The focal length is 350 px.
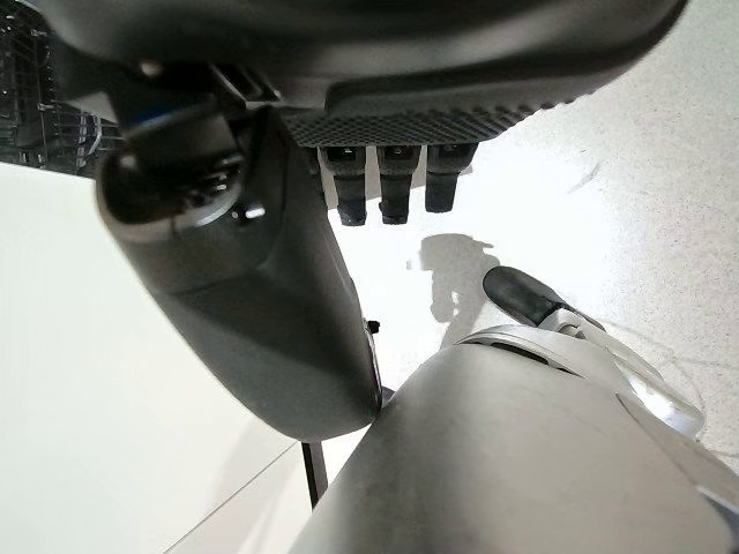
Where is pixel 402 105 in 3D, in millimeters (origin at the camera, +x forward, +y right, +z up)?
(62, 6, 33)

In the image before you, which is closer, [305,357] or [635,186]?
[305,357]

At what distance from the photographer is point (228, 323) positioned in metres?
0.060

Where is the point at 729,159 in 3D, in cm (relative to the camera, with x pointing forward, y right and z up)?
(53.8, 56.4, 20.3)

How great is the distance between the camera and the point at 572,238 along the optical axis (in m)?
0.595

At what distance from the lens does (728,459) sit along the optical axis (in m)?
0.563

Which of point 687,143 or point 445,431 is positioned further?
point 687,143

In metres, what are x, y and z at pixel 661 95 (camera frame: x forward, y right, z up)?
(0.557, 0.470, 0.312)

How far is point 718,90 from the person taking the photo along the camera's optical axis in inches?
21.12

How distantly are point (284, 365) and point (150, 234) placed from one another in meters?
0.033

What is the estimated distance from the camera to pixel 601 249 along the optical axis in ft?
1.928

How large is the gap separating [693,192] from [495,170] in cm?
30.5

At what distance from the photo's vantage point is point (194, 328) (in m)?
0.061

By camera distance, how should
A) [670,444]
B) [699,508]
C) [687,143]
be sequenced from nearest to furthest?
[699,508] → [670,444] → [687,143]

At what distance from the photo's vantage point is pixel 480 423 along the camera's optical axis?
0.225 ft

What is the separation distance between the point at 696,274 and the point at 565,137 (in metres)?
0.305

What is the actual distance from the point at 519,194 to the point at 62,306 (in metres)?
0.654

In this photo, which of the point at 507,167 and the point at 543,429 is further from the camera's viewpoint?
the point at 507,167

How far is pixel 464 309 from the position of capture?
2.120 ft

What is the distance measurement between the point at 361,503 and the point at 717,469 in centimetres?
9.3

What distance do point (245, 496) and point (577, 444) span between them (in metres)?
0.589

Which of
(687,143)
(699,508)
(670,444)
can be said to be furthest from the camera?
(687,143)

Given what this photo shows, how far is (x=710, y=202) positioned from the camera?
1.800ft
